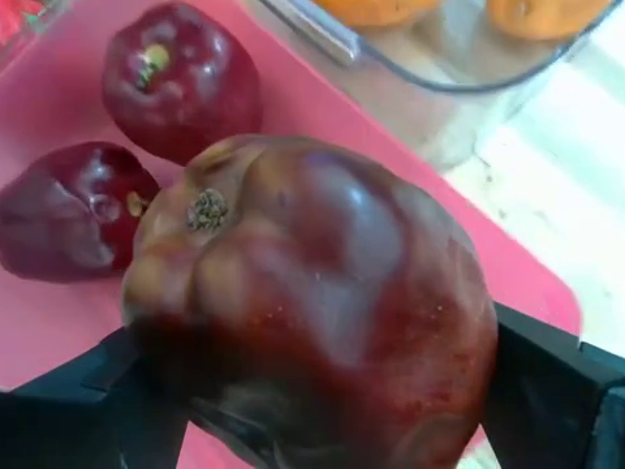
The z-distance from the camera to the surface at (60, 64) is 212 millimetres.
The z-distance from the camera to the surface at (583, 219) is 206 millimetres.
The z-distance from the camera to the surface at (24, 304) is 214 millimetres.
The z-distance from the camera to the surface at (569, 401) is 67 millimetres.
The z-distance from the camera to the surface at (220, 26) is 177 millimetres.
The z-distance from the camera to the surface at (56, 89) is 219 millimetres.
